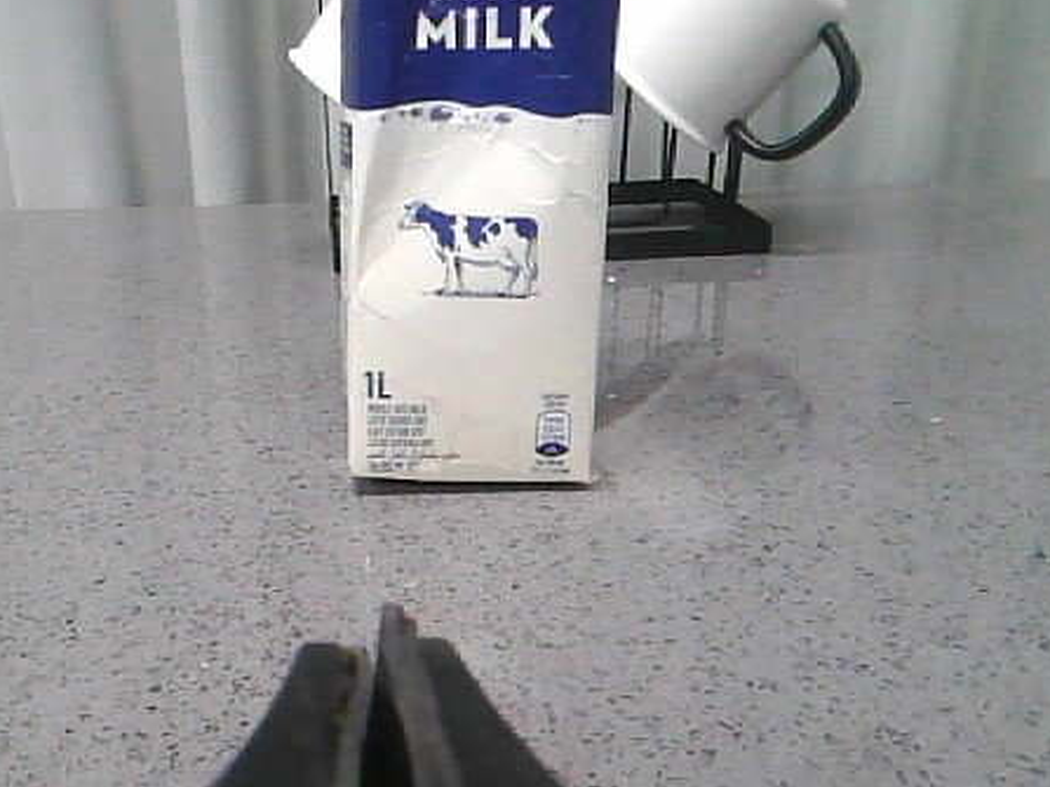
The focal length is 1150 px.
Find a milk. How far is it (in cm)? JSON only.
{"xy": [478, 43], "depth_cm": 30.4}
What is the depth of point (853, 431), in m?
0.391
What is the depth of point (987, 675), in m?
0.262
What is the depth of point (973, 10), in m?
0.738
